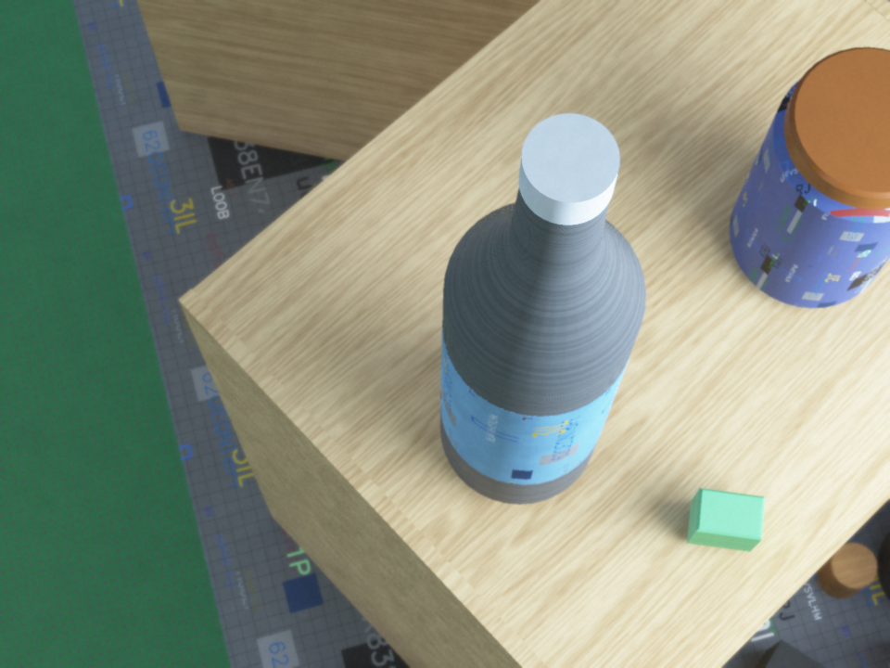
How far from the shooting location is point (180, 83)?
1.265 metres

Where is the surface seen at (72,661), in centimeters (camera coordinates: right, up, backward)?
(-42.9, -37.8, -180.7)

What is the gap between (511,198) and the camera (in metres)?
0.802

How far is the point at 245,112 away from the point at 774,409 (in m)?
0.657

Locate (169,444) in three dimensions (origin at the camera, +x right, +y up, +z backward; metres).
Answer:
(-0.333, -0.134, -1.893)

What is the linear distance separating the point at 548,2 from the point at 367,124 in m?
0.445

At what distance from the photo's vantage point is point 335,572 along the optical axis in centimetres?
115.0

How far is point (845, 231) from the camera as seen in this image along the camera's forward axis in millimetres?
687

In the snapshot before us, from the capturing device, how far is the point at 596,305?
1.800 feet

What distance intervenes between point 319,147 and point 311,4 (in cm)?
23.4

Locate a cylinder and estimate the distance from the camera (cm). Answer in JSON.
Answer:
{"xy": [847, 571], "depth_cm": 118.5}

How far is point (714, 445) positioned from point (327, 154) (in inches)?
25.81

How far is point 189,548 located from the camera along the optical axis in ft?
6.075

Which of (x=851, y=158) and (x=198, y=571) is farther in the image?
(x=198, y=571)

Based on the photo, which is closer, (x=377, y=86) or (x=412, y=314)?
(x=412, y=314)

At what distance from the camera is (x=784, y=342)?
30.60 inches

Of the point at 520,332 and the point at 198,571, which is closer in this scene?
the point at 520,332

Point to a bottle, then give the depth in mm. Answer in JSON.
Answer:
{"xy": [539, 320], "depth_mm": 547}

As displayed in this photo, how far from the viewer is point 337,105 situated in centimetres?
124.7
